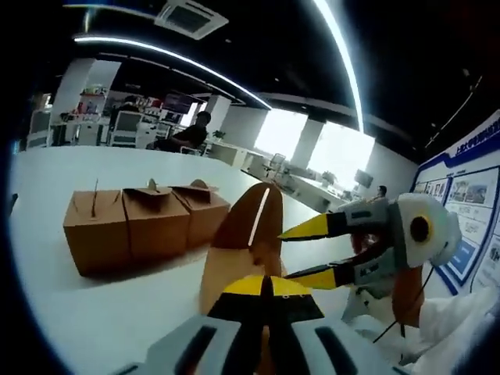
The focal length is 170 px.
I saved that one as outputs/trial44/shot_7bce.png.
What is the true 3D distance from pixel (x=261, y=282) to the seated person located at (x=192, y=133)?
8.1 ft
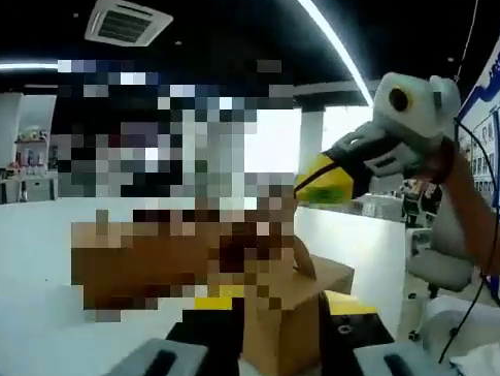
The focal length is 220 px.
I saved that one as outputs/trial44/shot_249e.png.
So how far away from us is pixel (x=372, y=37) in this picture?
6.5 ft
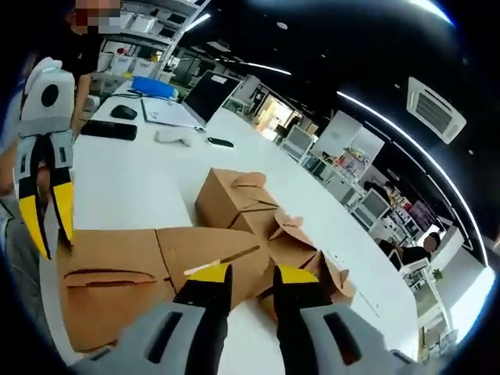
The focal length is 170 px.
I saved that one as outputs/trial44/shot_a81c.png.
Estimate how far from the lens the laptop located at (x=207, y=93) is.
2.1 ft
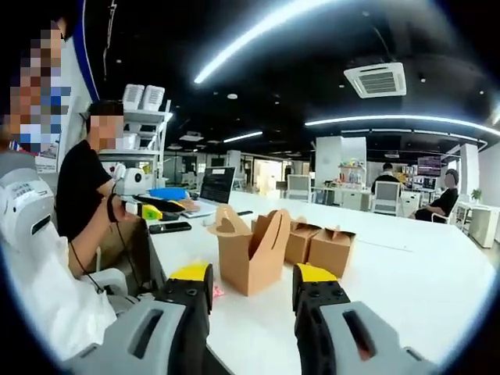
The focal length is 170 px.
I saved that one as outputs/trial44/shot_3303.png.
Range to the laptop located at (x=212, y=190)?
3.4 ft
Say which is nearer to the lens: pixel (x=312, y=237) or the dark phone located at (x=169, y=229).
Pixel (x=312, y=237)
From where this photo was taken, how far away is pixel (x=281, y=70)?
7.2 ft
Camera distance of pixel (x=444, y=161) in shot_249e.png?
0.6 ft
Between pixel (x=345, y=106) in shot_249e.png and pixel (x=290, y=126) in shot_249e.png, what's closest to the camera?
Pixel (x=345, y=106) in shot_249e.png
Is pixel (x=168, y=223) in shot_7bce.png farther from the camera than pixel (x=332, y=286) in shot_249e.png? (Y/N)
Y
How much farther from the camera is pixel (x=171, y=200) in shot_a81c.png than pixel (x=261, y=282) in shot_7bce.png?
0.5 ft
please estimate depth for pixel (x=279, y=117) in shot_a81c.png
16.8 ft
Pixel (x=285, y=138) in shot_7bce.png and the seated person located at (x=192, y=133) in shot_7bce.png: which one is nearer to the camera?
The seated person located at (x=192, y=133) in shot_7bce.png
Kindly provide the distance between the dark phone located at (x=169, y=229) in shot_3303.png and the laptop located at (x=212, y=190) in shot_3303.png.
1.7 ft
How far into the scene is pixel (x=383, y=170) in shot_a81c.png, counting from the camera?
13.7 ft
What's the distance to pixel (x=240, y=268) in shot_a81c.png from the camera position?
0.4 ft
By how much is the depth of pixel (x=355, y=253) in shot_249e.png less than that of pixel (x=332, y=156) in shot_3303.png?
13.8 ft
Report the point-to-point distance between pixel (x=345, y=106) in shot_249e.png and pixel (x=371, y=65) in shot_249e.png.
5.2 ft
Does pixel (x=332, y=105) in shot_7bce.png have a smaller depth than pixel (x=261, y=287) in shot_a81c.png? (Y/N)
N
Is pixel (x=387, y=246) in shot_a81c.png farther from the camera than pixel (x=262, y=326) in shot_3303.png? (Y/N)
Y
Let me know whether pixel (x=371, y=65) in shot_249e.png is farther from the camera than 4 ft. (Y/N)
Y
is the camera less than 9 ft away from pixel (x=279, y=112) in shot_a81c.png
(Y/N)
N
